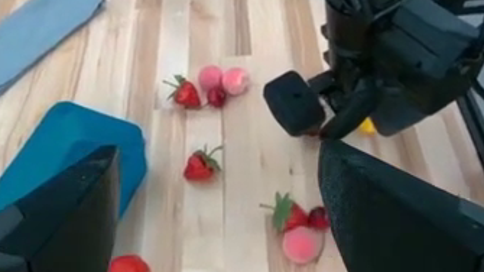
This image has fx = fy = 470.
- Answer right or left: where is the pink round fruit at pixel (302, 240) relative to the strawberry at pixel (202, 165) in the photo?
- right
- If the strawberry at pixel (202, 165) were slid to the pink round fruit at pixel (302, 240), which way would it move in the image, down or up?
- down
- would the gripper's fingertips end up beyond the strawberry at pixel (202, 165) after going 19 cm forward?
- no
